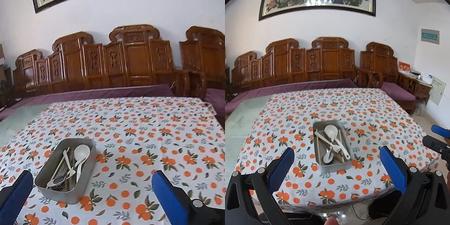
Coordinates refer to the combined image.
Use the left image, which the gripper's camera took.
**distance camera the white spoon @ (81, 153)**
0.45 m

**Can you tell how far point (77, 27) is from the camera?**
1.48 m

**I want to know how far point (77, 72) is from the camera.**
1.61 m

**Depth to point (62, 55), please.**
1.60 m

**Please compare point (36, 45) and point (175, 84) and say which is nearer to the camera.**
Point (175, 84)

**How much distance lies between point (77, 72) and the white spoon @ (81, 153), point to point?**
1.33 m

